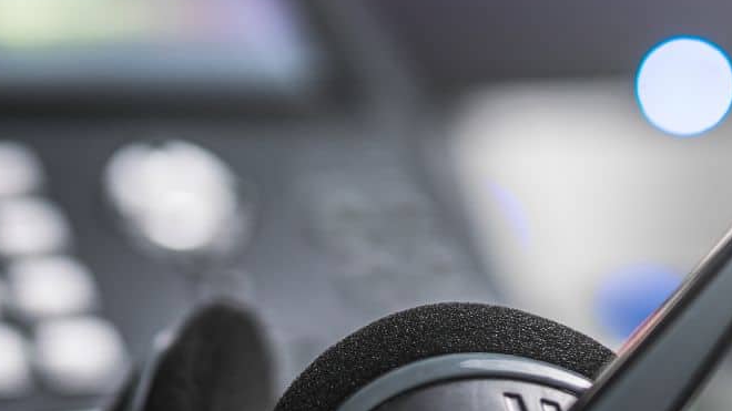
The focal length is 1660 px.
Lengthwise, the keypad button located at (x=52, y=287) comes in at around 1.9 centimetres.
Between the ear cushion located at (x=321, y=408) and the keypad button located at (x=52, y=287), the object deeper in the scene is the keypad button.
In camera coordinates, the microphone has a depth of 22.0 centimetres.
